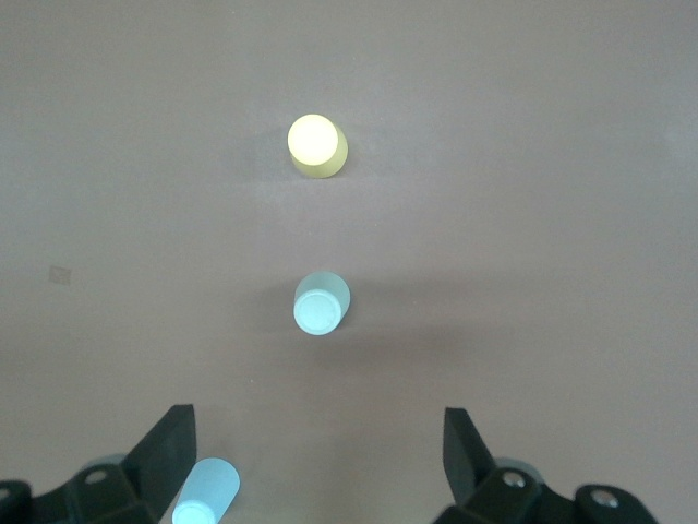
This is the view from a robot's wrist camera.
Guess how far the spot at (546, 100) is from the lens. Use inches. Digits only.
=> 21.4
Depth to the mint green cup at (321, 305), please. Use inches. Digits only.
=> 19.7
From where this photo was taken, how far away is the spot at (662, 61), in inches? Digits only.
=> 21.0
